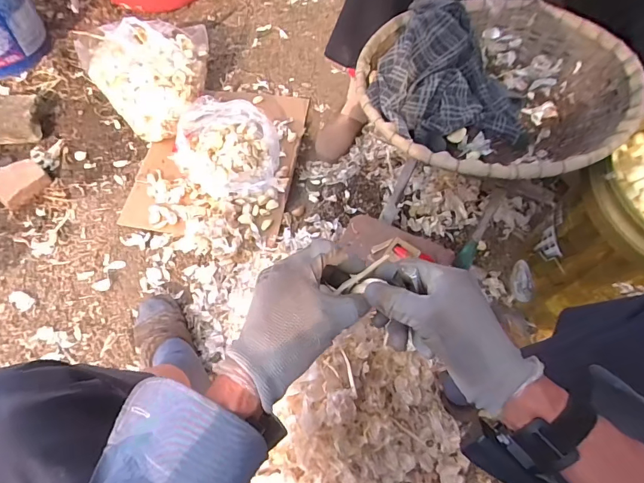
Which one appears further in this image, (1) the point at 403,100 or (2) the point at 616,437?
(1) the point at 403,100

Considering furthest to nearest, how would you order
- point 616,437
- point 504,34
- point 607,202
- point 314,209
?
point 314,209 > point 504,34 > point 607,202 > point 616,437

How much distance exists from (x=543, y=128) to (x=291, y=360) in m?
0.665

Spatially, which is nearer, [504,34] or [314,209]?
[504,34]

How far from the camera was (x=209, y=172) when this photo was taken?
97.1cm

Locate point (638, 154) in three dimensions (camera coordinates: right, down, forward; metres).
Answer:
(0.527, -0.145, 0.701)

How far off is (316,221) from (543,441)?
72.4 cm

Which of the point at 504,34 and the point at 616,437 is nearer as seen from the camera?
the point at 616,437

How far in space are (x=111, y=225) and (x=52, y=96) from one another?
20.63 inches

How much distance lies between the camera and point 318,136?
3.675 feet

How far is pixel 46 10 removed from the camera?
1380 millimetres

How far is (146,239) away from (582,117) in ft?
2.969

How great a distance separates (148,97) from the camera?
3.276ft

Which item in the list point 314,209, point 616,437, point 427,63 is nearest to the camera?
point 616,437

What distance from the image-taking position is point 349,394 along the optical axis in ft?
2.097

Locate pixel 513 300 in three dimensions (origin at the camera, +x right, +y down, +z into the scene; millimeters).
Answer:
(428, 133, 920)

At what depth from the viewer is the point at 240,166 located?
0.983 metres

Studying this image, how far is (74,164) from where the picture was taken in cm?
102.3

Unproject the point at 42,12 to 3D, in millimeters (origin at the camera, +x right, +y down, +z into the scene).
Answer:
(-948, -775, 1371)

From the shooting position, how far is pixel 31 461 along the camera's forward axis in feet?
0.879

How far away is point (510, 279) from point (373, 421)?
0.486 meters

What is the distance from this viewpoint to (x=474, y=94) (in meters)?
0.716

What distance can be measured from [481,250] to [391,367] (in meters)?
0.389
